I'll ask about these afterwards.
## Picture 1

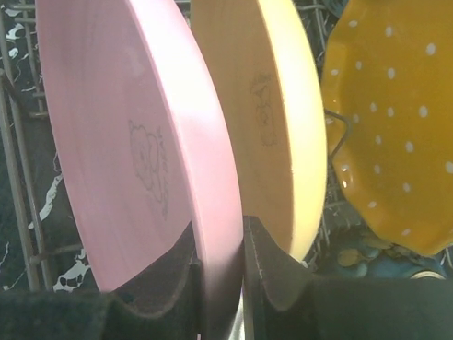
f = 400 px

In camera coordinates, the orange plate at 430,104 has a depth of 26.0 centimetres.
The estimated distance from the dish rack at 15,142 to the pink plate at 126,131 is 13.8 centimetres.
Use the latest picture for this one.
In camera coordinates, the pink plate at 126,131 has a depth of 20.8 centimetres.
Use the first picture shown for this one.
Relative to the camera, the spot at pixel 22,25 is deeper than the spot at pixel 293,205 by 14.6 centimetres.
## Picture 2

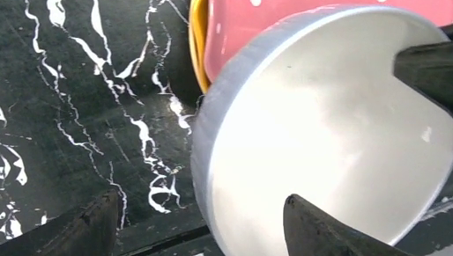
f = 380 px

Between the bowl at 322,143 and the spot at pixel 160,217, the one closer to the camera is the bowl at 322,143.
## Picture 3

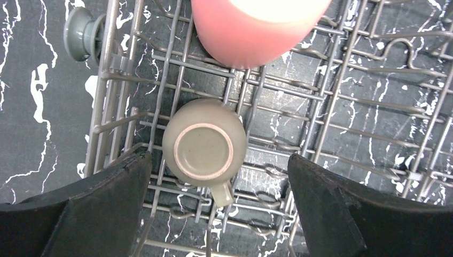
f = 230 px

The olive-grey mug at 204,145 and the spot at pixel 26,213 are 10.4 centimetres apart.
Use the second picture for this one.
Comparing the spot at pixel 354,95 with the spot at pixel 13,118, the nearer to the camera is the spot at pixel 354,95.
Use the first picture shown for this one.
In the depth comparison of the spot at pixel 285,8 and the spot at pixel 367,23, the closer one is the spot at pixel 285,8.
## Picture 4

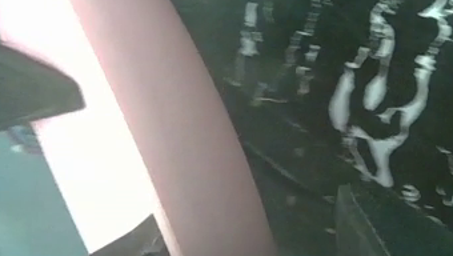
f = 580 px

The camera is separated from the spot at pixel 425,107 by 21.2 centimetres.
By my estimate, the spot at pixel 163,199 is 9.4 centimetres from the camera.
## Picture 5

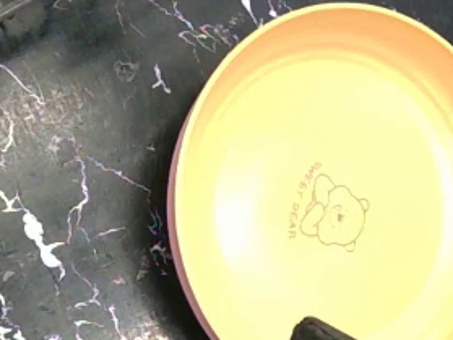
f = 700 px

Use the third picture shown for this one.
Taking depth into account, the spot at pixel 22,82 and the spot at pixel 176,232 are 19.7 centimetres apart.
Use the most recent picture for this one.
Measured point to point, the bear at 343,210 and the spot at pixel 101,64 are 14.6 centimetres apart.
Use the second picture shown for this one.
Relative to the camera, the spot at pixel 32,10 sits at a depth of 26.9 centimetres.
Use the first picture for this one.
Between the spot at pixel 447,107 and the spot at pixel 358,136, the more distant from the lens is the spot at pixel 358,136.
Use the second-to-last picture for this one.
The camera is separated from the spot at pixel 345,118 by 24.5 centimetres.
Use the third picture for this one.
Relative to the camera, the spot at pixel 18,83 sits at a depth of 19.9 centimetres.
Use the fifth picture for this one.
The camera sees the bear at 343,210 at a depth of 38.3 centimetres.
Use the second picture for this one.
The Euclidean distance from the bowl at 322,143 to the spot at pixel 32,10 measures 22.1 centimetres.
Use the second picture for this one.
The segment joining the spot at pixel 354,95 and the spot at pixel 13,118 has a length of 24.5 centimetres.
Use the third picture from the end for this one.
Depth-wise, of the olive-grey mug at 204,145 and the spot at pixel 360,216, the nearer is the spot at pixel 360,216.
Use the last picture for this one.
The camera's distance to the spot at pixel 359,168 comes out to 39.0 centimetres.
